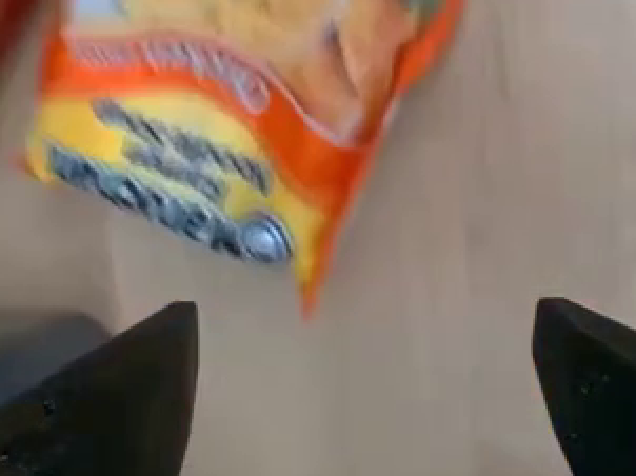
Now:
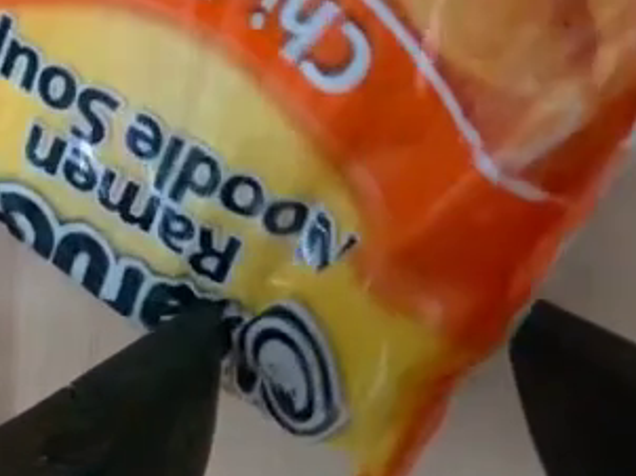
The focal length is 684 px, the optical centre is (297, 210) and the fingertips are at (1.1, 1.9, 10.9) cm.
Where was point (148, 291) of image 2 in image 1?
[184, 213]
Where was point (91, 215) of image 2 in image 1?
[155, 185]
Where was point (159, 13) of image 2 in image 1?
[179, 87]
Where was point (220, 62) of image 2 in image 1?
[209, 106]
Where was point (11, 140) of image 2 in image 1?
[118, 155]
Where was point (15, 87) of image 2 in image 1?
[118, 129]
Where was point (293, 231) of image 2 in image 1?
[251, 178]
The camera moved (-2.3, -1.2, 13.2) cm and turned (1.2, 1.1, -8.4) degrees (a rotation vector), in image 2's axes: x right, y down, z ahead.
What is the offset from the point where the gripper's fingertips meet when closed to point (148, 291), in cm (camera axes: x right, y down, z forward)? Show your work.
Match in image 1: (184, 213)
Lens distortion: small
With the camera's turn undone = (184, 213) rotated by (-1.2, -1.1, 8.4) degrees = (170, 210)
Shift in y = 210 - 291 = -81 px
Pixels from centre = 210 - 210 = 0 px
Depth = (focal length × move down - pixels from centre × move ahead) / shift = (684 × (-1.2) - 0 × 13.2) / (-81) = (-820.8 - 0) / (-81) = -820.8 / (-81) = 10.1 cm
Right of the camera = (x - centre x) × depth / focal length = (148 - 297) × 10.1 / 684 = -2.2 cm
Down from the camera = (y - centre y) × depth / focal length = (291 - 210) × 10.1 / 684 = 1.2 cm
From the fingertips = (right, down, depth) - fingertips = (-2.2, 1.2, 10.1) - (1.1, 1.9, 10.9) = (-3.3, -0.7, -0.8) cm
Would the fingertips close on that exact spot? maybe
